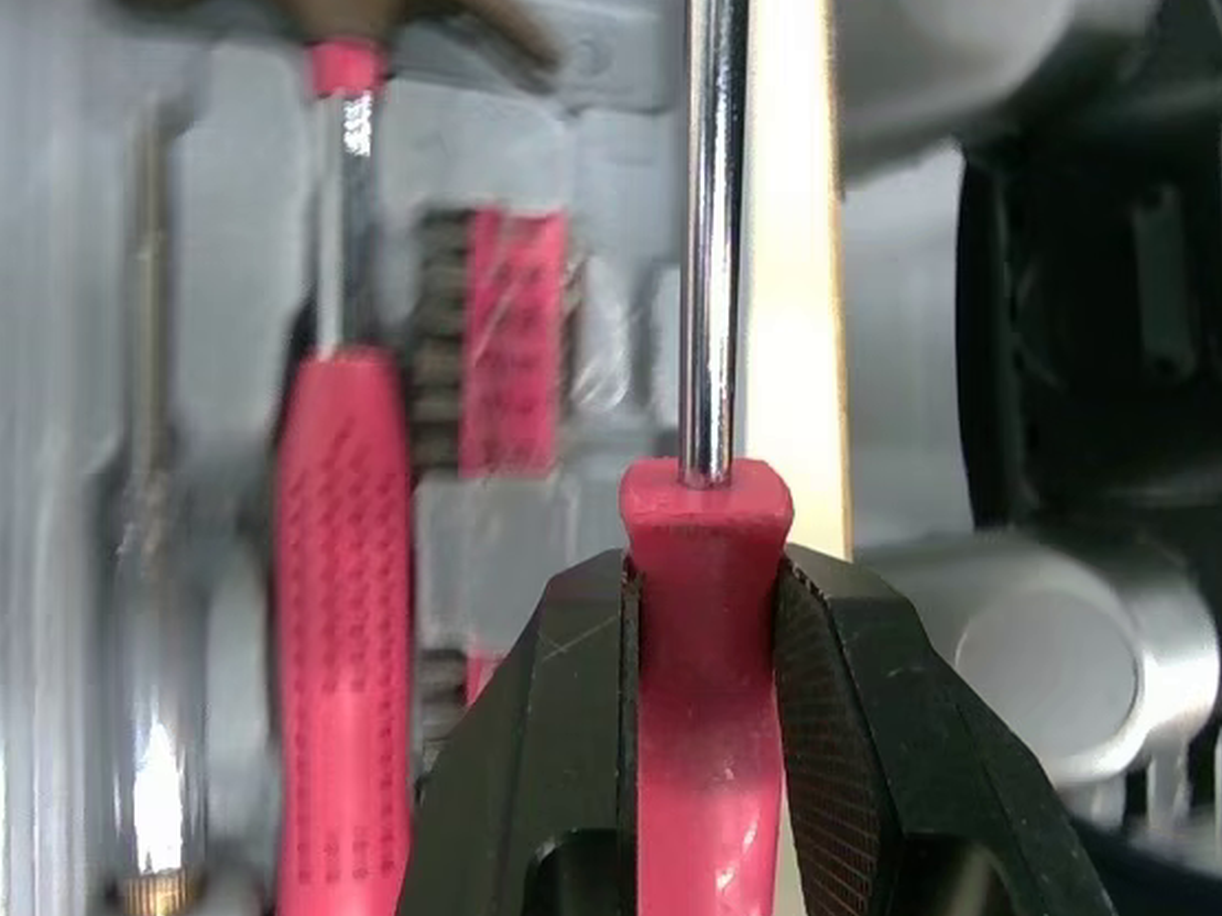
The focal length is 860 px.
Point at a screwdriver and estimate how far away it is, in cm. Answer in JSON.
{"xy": [707, 514], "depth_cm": 8.7}
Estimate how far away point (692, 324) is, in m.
0.093
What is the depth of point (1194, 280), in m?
0.254
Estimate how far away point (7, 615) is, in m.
0.128
